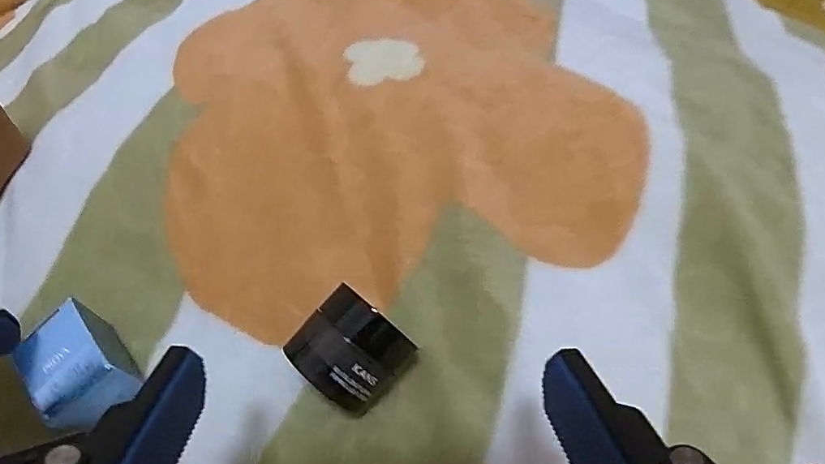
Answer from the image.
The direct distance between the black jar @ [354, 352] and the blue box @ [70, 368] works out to 4.0 inches.
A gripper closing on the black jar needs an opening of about 1.4 inches.
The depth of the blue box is 5.8 inches.
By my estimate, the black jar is 6.0 inches from the camera.
